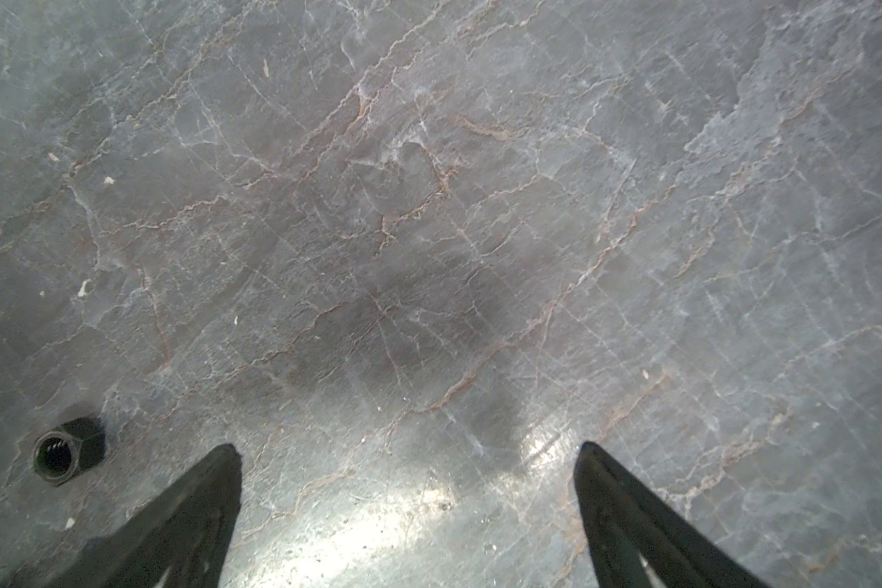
**In the direction the gripper is pointing, how far off is the black nut at (71, 448)? (in centimeters) Format: JSON**
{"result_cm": 3.4}

**What's the sideways correction so the jaws line up with the black nut at (71, 448)? (in centimeters) Format: JSON Count right as positive.**
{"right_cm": -13.4}

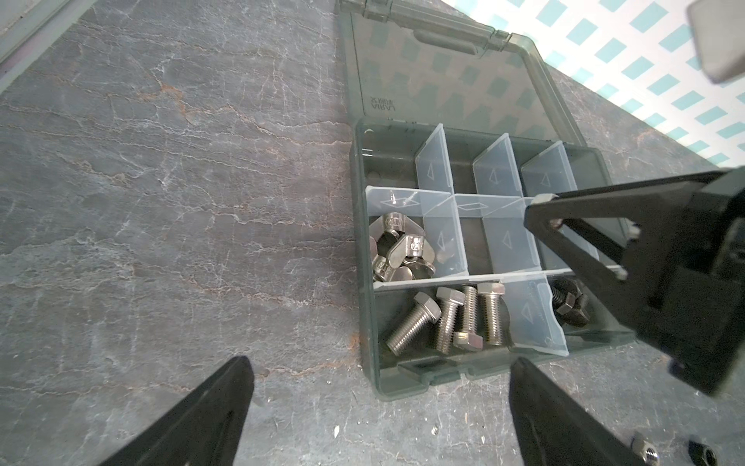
**In the direction the gripper is pointing, how far off is the box at (469, 139)? (in centimeters) Format: JSON**
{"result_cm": 20.4}

**What's the sideways correction so the jaws line up with the hinged-open lid at (435, 68)? (in centimeters) Format: JSON Count right as positive.**
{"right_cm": 7.9}

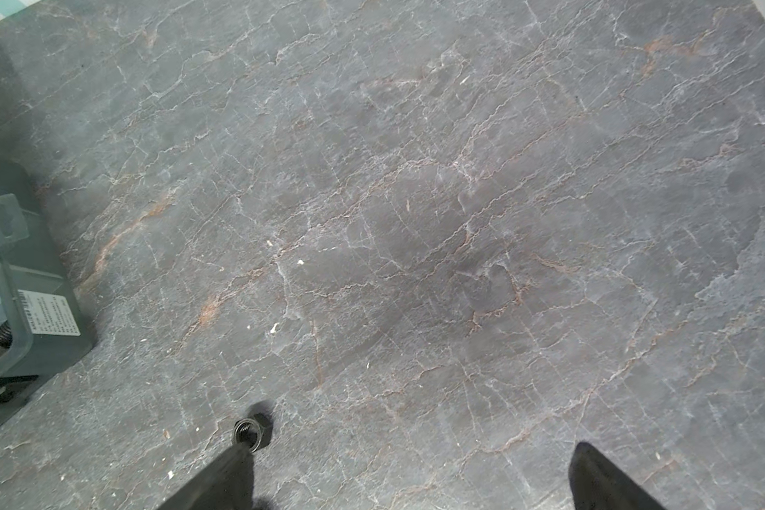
**In the direction the gripper is pointing, how far off is the black nut at (254, 428)? (in centimeters) Format: JSON**
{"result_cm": 9.2}

**What's the sideways correction so the jaws line up with the black nut at (254, 428)? (in centimeters) Format: JSON Positive means right.**
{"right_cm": -10.1}

